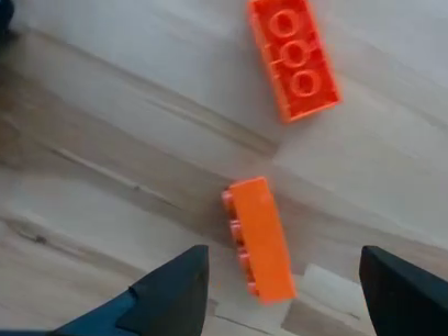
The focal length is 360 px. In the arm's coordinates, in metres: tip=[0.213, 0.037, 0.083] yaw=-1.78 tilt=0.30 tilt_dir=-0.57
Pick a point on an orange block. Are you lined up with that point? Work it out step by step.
Orange block: pixel (247, 197)
Spot straight below the gripper: (264, 229)
Gap right in the image ≈ -0.009 m
Gap up in the image ≈ 0.017 m
Image right, in the arm's axes = (cos(yaw), sin(yaw)) = (cos(-1.78), sin(-1.78)) = (-0.208, -0.978)
Image up, in the arm's axes = (-sin(yaw), cos(yaw)) = (0.978, -0.208)
Move = gap right * image right + gap up * image up = -0.009 * (-0.208, -0.978) + 0.017 * (0.978, -0.208) = (0.018, 0.005) m
New position = tip + move = (0.213, 0.037) + (0.018, 0.005) = (0.231, 0.042) m
Distance to move = sqrt(0.018^2 + 0.005^2) = 0.019 m
Lined up (within 0.02 m)? 0.019 < 0.02, so yes
